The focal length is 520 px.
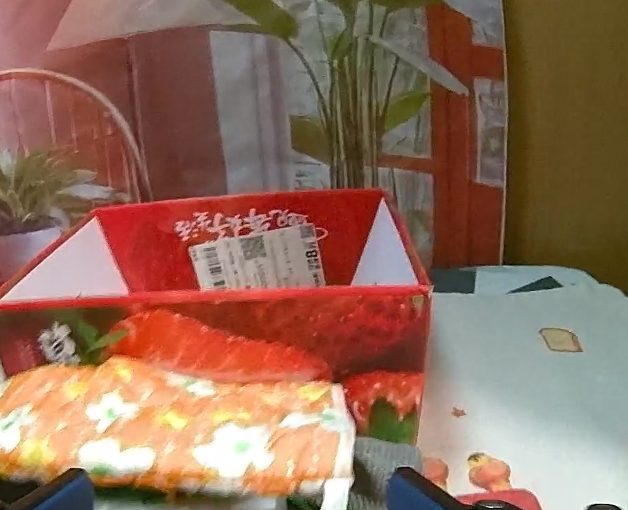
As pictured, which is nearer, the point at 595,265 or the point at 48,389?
the point at 48,389

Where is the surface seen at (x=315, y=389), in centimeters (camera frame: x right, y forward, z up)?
(0.1, 29.7, -7.8)

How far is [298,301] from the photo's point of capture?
30.2 centimetres

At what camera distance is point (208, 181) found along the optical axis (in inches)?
28.20

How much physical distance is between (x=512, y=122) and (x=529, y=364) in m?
0.392

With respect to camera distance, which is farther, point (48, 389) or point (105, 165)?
point (105, 165)

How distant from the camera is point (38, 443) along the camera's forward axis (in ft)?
0.650

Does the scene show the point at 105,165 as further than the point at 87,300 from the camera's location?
Yes

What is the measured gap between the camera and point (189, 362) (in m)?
0.319

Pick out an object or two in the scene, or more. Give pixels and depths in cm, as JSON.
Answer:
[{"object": "red strawberry-print box", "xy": [236, 312], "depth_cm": 30.5}, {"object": "orange flowered mitt", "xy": [159, 429], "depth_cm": 21.7}]

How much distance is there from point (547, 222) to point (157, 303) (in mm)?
608

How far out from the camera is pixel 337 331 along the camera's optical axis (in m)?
0.310

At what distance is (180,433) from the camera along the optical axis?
0.217 m

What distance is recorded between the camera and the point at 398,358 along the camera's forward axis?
1.037 feet

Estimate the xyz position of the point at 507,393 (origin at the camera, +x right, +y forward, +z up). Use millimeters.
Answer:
(164, 404, -109)

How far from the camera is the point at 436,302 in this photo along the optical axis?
56.3cm

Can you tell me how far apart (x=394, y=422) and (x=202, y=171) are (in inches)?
19.11

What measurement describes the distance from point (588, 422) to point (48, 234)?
738mm
